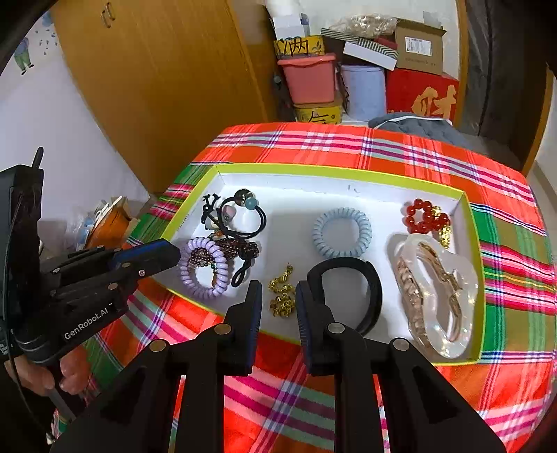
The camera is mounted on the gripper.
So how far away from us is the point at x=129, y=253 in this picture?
Depth: 13.5 centimeters.
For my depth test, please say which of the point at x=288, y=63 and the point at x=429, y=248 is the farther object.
Farther: the point at x=288, y=63
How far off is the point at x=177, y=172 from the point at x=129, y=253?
Looks like 89.0 centimeters.
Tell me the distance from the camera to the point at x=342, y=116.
Somewhere near 78.5 centimeters.
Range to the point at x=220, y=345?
It's about 7.2 centimeters away.
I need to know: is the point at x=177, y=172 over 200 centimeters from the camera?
Nope
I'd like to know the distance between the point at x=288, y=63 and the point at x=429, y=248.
Around 81.4 centimeters, point to point.
